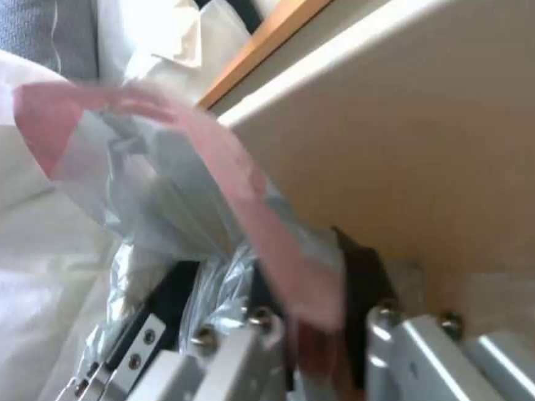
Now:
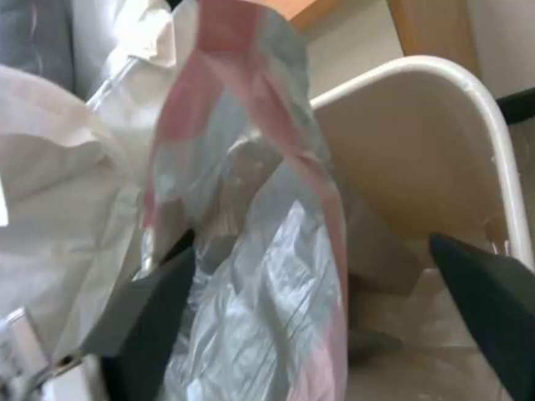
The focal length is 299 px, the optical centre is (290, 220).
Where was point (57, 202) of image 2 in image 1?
[56, 209]
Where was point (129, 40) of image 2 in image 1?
[153, 40]
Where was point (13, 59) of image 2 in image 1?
[31, 57]
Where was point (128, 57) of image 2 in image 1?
[151, 56]
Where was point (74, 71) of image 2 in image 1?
[99, 73]
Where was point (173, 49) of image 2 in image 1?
[199, 48]
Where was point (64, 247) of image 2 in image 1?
[62, 262]
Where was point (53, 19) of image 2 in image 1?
[77, 18]
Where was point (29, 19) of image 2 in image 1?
[51, 17]
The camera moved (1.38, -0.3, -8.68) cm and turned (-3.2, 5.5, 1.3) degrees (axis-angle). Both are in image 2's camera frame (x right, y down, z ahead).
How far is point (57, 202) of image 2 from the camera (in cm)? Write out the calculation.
In image 1: (56, 209)
Lens distortion: small
Without the rotation = (56, 209) rotated by (3.2, -5.5, -1.3) degrees = (4, 197)
Shift in x = 4 - 57 = -53 px
Pixels from centre = 4 - 290 = -286 px
Depth = (focal length * move right - pixels from centre * move ahead) / shift = (299 * 1.38 - (-286) * (-8.68)) / (-53) = (412.62 - 2482.48) / (-53) = -2069.86 / (-53) = 39.1 cm
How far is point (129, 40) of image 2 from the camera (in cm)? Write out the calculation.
In image 1: (153, 40)
Lens distortion: small, but non-square pixels can throw off triangulation
Depth: about 58.3 cm
